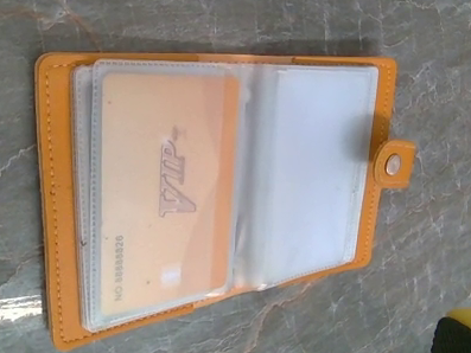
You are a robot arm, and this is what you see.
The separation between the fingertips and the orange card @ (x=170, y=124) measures 0.085 m.
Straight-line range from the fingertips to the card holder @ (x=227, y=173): 0.093 m.
